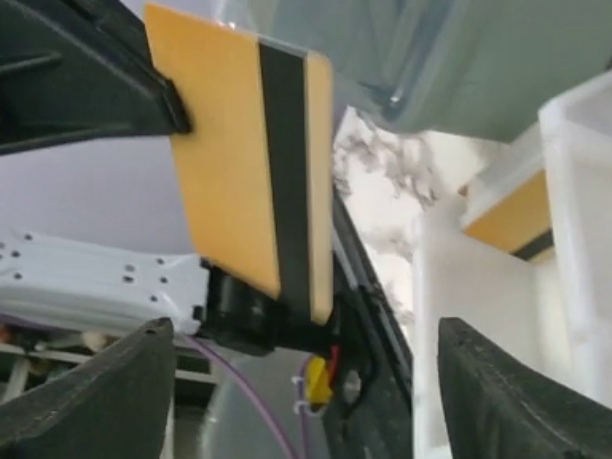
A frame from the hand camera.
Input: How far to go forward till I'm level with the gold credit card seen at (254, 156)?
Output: 36 millimetres from the fingertips.
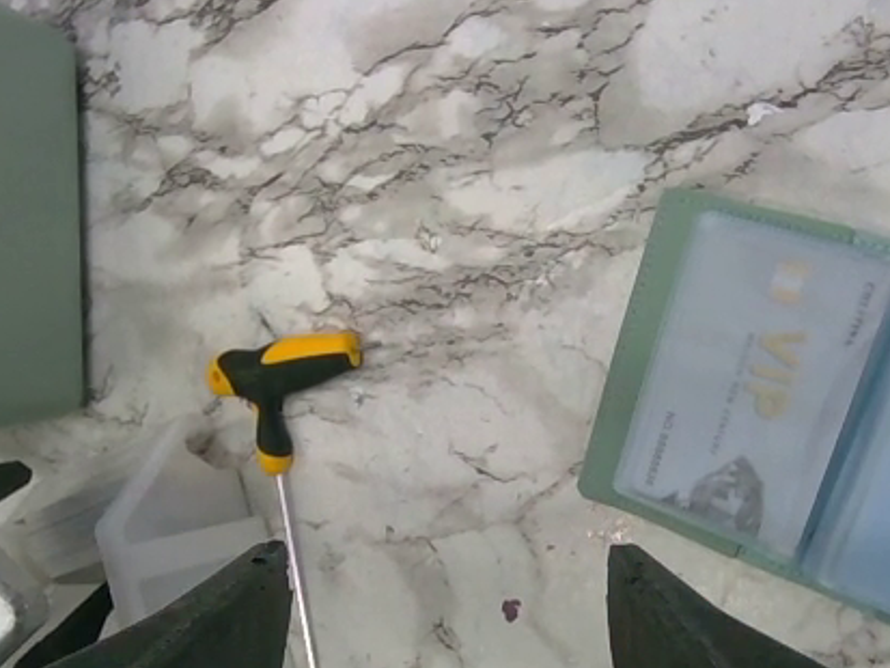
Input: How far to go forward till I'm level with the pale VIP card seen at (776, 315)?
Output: 108 millimetres from the fingertips.
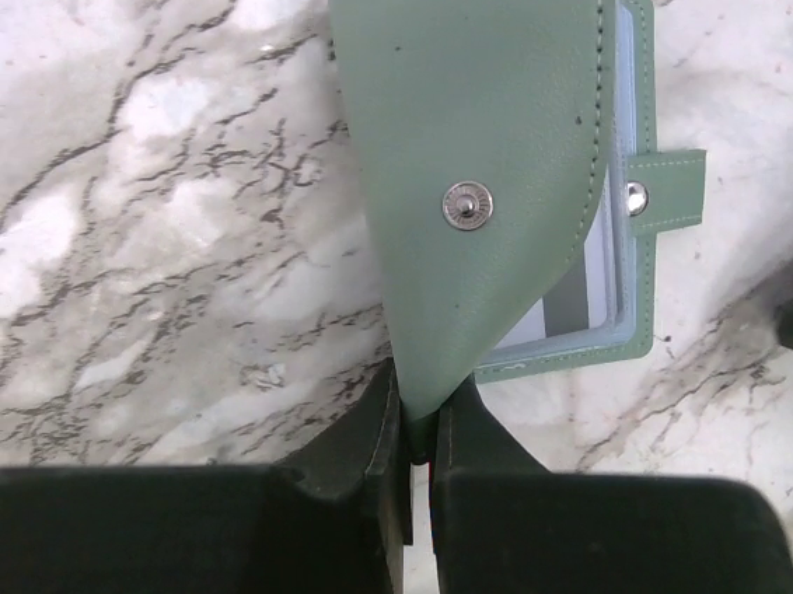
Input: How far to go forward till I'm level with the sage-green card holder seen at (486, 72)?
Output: 6 millimetres from the fingertips.
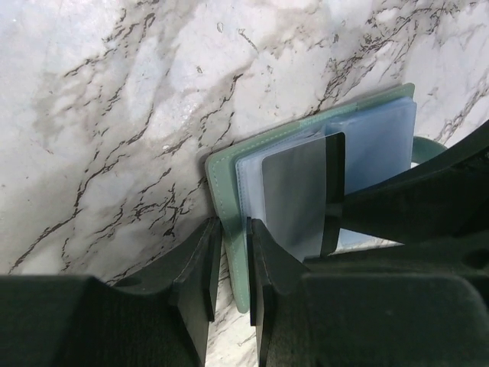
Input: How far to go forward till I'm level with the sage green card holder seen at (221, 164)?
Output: 16 millimetres from the fingertips.
